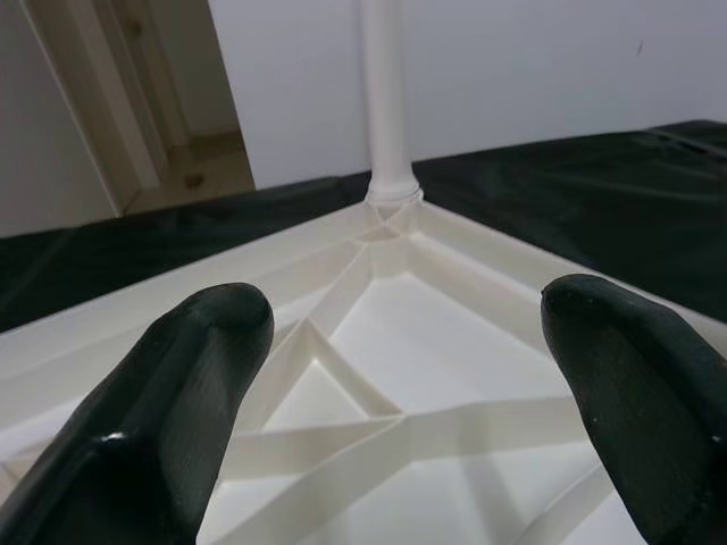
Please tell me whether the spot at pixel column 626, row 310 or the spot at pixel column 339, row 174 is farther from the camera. The spot at pixel column 339, row 174
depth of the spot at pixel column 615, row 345 7.6 centimeters
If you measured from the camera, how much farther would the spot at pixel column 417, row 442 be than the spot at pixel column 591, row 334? 15.1 centimeters
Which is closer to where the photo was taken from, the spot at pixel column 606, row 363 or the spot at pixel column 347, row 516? The spot at pixel column 606, row 363
